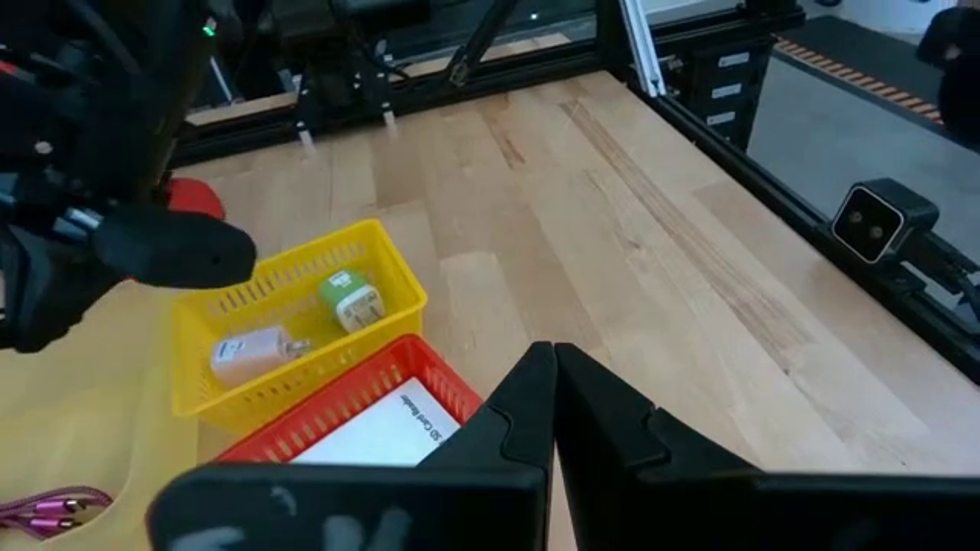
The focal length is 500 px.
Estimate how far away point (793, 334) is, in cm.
32.0
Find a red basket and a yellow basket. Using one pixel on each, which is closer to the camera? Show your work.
Red basket: at (406, 360), depth ≈ 28.8 cm
Yellow basket: at (273, 300), depth ≈ 36.7 cm
Comparison: 28.8 < 36.7
Closer: red basket
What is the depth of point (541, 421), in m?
0.069
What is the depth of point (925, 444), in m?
0.259
